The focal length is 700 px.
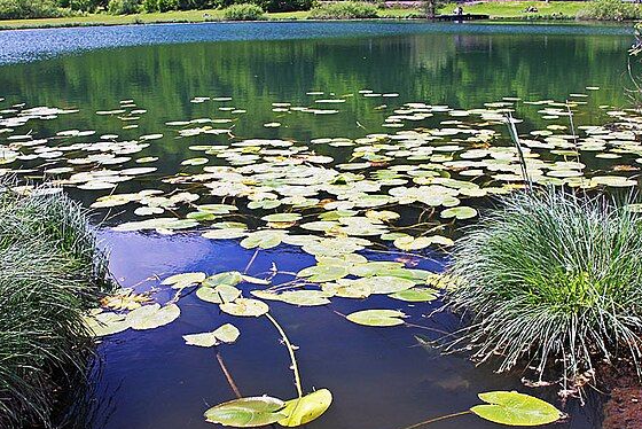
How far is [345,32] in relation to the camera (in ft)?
91.9

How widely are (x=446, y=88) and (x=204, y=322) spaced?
848 centimetres

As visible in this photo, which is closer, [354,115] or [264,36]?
[354,115]

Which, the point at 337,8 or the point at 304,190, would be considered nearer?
the point at 304,190

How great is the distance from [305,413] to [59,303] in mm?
938

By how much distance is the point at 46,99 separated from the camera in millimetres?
10623

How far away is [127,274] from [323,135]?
12.3 feet

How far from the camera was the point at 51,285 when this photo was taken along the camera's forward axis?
2.45m

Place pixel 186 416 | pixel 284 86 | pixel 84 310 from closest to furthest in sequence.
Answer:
1. pixel 186 416
2. pixel 84 310
3. pixel 284 86

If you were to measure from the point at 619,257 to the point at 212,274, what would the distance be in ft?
6.21

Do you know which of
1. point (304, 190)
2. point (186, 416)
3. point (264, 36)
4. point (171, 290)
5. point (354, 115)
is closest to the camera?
point (186, 416)

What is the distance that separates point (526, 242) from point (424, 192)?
5.98ft

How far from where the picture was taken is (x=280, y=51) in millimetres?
19485

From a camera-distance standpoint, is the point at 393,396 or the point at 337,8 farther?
the point at 337,8

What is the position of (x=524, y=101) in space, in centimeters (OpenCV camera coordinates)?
(272, -151, 924)

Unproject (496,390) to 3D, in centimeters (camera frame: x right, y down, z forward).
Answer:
(63, 63, 244)

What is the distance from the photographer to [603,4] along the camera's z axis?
107ft

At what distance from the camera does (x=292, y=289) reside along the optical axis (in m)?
3.25

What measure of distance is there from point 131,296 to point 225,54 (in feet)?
53.2

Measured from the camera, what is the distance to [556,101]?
30.2 feet

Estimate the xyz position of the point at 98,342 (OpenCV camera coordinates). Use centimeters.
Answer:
(-91, 52, 286)

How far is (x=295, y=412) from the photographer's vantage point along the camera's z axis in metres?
2.27

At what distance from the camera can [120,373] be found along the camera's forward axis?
104 inches
